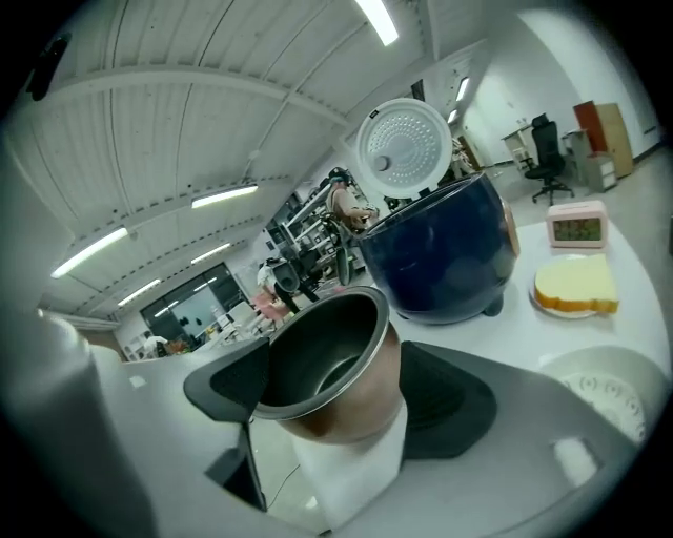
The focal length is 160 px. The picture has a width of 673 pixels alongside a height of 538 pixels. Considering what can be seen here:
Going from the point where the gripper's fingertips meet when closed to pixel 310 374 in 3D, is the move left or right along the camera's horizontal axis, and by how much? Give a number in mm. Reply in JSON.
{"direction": "left", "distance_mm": 34}

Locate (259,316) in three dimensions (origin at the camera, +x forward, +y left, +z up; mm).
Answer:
(3032, 1542, -1083)

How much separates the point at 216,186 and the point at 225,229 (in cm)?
194.6

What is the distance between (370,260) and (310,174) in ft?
13.480

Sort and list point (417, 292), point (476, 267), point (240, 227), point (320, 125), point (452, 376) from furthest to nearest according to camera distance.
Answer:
1. point (240, 227)
2. point (320, 125)
3. point (417, 292)
4. point (476, 267)
5. point (452, 376)

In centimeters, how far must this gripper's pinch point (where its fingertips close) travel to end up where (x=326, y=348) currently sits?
18.5

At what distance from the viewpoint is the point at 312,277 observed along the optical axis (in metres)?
3.588

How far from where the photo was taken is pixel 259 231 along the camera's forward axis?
16.090 feet

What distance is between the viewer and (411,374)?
0.065 m

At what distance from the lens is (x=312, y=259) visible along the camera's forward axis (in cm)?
379.2

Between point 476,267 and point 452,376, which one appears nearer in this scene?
point 452,376

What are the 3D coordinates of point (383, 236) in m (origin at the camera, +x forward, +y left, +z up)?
(0.245, -0.079, 0.044)

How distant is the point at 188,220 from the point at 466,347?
3.905 m

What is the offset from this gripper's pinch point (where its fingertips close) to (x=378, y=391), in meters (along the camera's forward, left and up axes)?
(0.018, -0.049, -0.068)

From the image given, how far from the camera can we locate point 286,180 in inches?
140.87

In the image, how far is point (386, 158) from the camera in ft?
1.300

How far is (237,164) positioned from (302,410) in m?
3.099

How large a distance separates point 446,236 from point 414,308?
0.139 m

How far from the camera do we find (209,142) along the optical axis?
54.46 inches

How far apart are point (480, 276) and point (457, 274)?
3.3cm

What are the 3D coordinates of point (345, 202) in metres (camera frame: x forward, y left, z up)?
(1.556, -0.118, 0.635)

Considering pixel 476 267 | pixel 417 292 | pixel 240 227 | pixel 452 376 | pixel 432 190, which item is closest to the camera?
pixel 452 376

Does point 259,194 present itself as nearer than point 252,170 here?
No

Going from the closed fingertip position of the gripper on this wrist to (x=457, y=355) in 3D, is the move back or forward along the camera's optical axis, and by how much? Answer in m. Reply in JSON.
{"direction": "back", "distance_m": 0.056}

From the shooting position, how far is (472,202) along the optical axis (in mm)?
157

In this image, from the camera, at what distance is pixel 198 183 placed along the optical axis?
1865 millimetres

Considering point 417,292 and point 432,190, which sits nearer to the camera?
point 417,292
